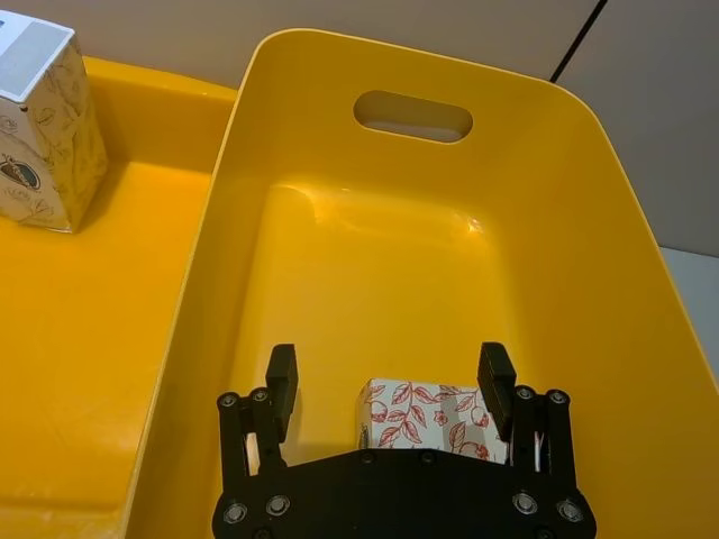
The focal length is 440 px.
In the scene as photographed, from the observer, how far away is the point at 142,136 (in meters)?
0.292

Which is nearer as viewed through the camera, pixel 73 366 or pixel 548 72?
pixel 73 366

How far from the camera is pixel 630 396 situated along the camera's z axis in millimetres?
207

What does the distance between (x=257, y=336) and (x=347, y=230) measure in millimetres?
102

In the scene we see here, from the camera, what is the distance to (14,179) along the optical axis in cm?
23.1

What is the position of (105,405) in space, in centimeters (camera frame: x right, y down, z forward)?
(-13.4, 7.1, 22.9)

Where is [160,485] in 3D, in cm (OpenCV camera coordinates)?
(-6.8, 7.3, 14.7)

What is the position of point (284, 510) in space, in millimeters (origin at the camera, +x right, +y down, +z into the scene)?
(-19, 59, 107)

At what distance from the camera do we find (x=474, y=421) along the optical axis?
0.756ft

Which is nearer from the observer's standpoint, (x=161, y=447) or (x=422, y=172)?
(x=161, y=447)

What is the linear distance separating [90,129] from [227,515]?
0.813 ft

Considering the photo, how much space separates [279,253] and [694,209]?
33.3 centimetres

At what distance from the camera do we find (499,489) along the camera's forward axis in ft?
0.362

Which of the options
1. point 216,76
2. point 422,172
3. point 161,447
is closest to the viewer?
point 161,447

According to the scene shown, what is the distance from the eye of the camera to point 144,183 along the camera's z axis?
11.93 inches

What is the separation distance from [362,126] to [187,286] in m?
0.182

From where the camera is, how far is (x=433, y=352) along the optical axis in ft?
0.944

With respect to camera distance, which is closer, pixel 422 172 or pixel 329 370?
pixel 329 370

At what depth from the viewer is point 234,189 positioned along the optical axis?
0.712 ft

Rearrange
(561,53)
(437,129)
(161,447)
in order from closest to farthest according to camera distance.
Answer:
(161,447), (561,53), (437,129)

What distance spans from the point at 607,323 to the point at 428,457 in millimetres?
158

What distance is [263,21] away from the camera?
0.249 meters

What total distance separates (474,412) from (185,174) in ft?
0.813
